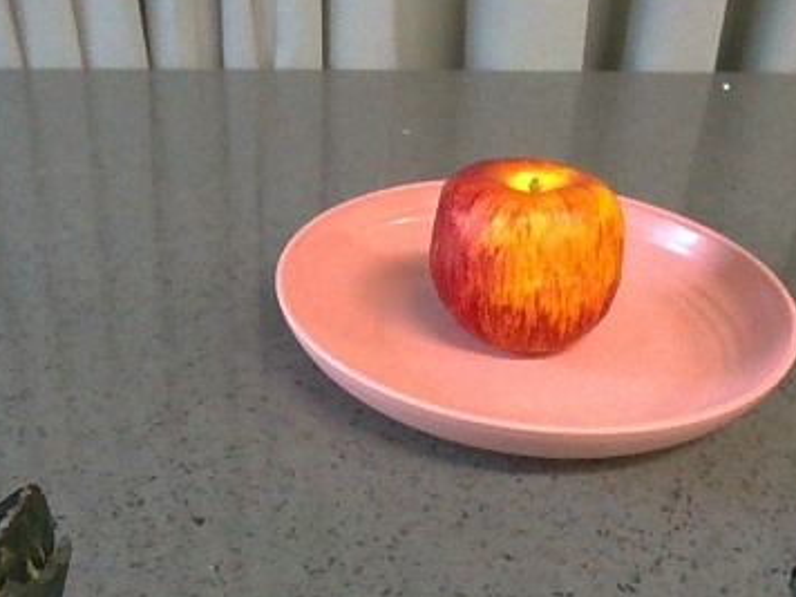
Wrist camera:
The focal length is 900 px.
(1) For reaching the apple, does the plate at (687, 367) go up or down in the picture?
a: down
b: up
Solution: b: up
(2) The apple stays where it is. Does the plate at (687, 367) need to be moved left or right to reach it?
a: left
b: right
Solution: a: left
